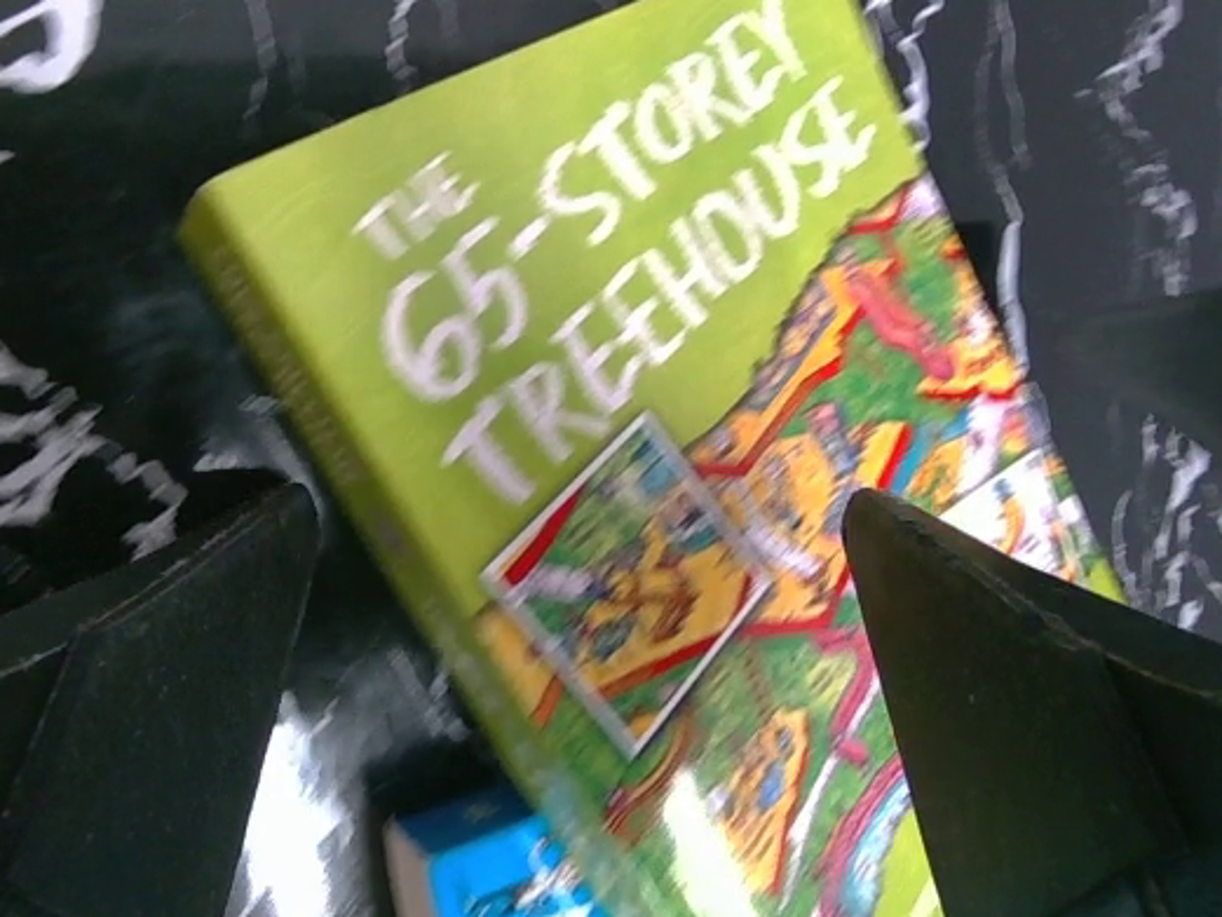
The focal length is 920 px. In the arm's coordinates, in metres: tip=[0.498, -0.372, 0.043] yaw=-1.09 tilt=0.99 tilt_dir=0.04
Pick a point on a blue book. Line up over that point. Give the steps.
Blue book: at (500, 878)
Spot straight below the gripper: (585, 511)
Offset right in the image ≈ -0.011 m
Offset up in the image ≈ -0.062 m
Image right, in the arm's axes = (cos(yaw), sin(yaw)) = (cos(-1.09), sin(-1.09)) = (0.462, -0.887)
Image up, in the arm's axes = (-sin(yaw), cos(yaw)) = (0.887, 0.462)
Move = offset right × image right + offset up × image up = -0.011 × (0.462, -0.887) + (-0.062) × (0.887, 0.462) = (-0.060, -0.019) m
New position = tip + move = (0.498, -0.372) + (-0.060, -0.019) = (0.438, -0.391) m
Distance to move = √((-0.060)² + (-0.019)²) = 0.063 m
Already lined up (within 0.02 m)? 0.063 ≥ 0.02, so no
